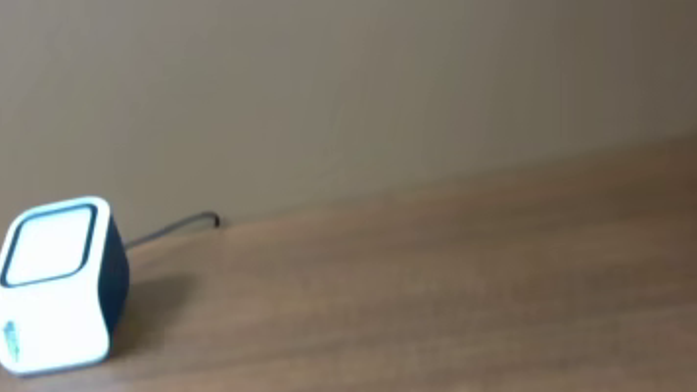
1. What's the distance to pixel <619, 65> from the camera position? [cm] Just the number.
59.4
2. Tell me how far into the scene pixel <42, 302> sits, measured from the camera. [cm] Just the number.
42.7
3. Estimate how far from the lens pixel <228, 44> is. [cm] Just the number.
56.2
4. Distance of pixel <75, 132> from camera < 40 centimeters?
no
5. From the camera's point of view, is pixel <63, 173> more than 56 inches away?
no
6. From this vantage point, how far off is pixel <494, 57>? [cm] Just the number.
58.3
